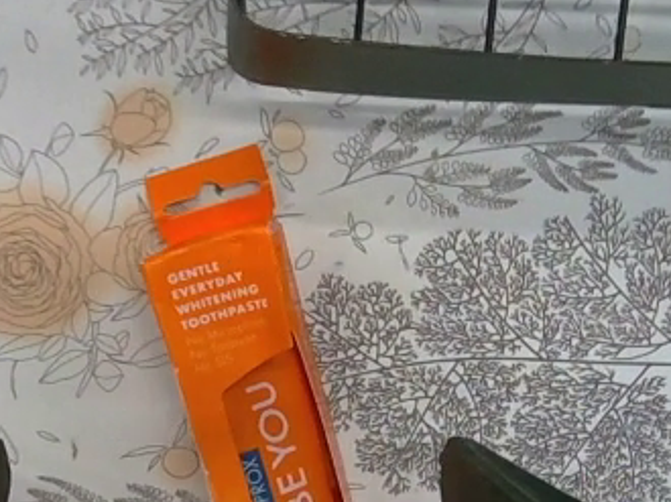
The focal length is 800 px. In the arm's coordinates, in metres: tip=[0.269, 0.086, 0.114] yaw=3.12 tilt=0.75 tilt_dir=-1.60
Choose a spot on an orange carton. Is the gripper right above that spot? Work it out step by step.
Orange carton: pixel (224, 299)
Spot straight below the gripper: (224, 389)
Gap right in the picture ≈ 0.000 m
Gap up in the picture ≈ 0.025 m
Picture right, in the arm's axes = (cos(yaw), sin(yaw)) = (cos(3.12), sin(3.12)) = (-1.000, 0.022)
Picture up, in the arm's axes = (-sin(yaw), cos(yaw)) = (-0.022, -1.000)
Move = gap right × picture right + gap up × picture up = 0.000 × (-1.000, 0.022) + 0.025 × (-0.022, -1.000) = (-0.001, -0.025) m
New position = tip + move = (0.269, 0.086) + (-0.001, -0.025) = (0.268, 0.061) m
Distance to move = √((-0.001)² + (-0.025)²) = 0.025 m
Lined up (within 0.02 m)? 0.025 ≥ 0.02, so no
